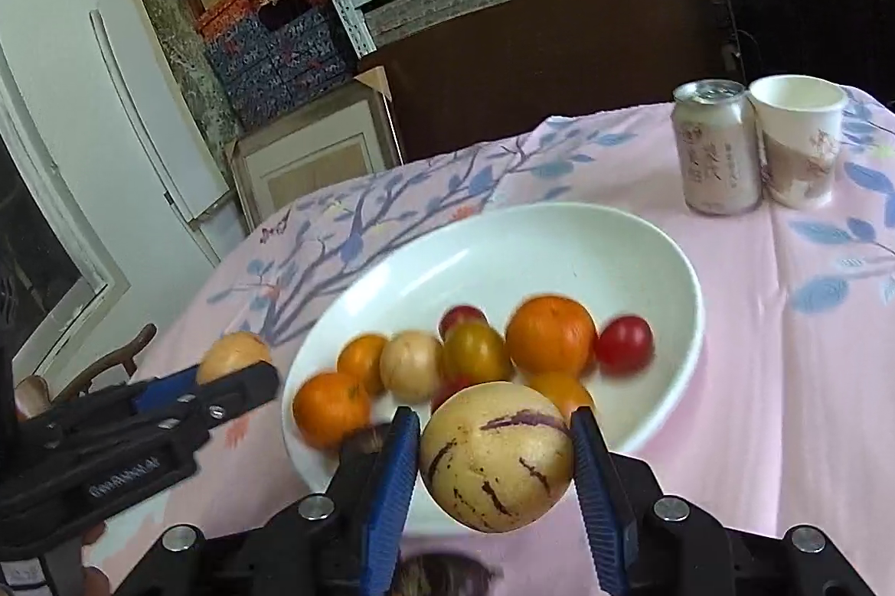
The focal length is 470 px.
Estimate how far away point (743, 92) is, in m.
0.27
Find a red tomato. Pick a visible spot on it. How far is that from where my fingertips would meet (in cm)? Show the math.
Where the fingertips would meet: at (500, 431), depth ≈ 12.9 cm
Red tomato: at (627, 343), depth ≈ 22.5 cm
Forward = object depth − fingertip depth = 22.5 − 12.9 = 9.6 cm
Right of the fingertips ≈ 6.3 cm
Down from the fingertips ≈ -1.5 cm
Straight-line distance = √(forward² + right² + down²) = √(9.6² + 6.3² + (-1.5)²) = 11.6 cm
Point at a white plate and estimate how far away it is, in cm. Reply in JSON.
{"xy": [601, 257], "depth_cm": 31.1}
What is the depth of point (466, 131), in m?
1.15
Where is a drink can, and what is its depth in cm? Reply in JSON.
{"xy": [712, 115], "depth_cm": 27.7}
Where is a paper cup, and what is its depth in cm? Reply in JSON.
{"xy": [792, 164], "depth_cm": 27.0}
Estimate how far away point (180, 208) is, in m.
1.24
